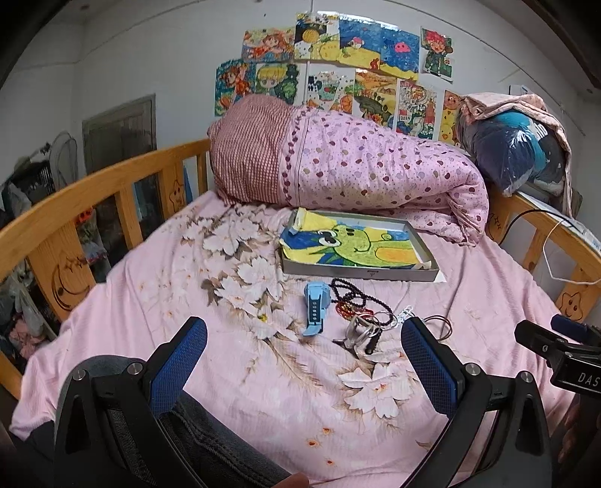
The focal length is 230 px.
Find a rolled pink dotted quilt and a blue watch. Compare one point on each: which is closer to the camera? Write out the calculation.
Rolled pink dotted quilt: pixel (357, 169), depth ~ 61.2 cm
Blue watch: pixel (314, 306), depth ~ 34.4 cm
Comparison: 34.4 < 61.2
Closer: blue watch
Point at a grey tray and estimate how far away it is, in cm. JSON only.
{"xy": [360, 271], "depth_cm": 45.3}
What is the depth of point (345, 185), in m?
0.63
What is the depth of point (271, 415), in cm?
21.8
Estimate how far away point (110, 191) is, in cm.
34.2
